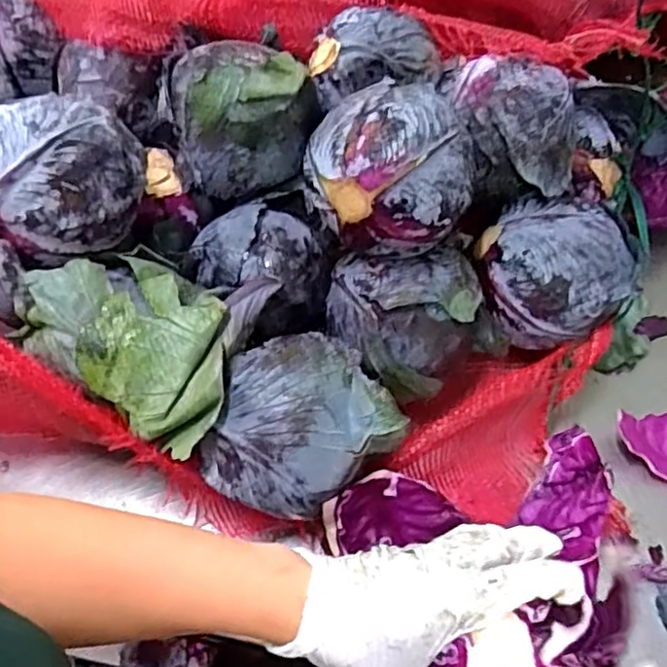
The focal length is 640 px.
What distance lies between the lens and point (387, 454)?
0.491m

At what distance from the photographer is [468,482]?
536mm

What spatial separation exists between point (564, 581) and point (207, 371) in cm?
26.6

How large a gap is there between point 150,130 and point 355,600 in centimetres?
45.5

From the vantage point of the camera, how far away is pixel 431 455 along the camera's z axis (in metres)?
0.537

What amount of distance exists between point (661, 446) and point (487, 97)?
0.329 meters

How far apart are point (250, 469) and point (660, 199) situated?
0.494 meters

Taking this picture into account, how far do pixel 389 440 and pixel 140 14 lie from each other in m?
0.416

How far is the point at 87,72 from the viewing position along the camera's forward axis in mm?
576

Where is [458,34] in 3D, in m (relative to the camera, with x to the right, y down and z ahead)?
(0.112, -0.268, 0.570)

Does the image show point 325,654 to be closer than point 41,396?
Yes

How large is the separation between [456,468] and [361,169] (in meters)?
0.259

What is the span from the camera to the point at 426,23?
57.4 centimetres

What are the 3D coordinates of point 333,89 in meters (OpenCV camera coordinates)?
(0.000, -0.218, 0.570)

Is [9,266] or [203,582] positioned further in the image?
[9,266]

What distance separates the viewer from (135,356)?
46.8 centimetres

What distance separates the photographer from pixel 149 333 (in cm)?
47.3

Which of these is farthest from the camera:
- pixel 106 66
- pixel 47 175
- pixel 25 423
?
pixel 106 66

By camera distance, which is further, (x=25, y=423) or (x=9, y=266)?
(x=25, y=423)

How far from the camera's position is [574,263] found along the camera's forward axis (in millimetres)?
524

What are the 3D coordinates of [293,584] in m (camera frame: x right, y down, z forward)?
(-0.023, 0.141, 0.357)

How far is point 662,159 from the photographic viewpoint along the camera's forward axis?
63.0 cm

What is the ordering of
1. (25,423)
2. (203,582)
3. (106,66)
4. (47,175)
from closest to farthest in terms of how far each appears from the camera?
(203,582) < (47,175) < (25,423) < (106,66)
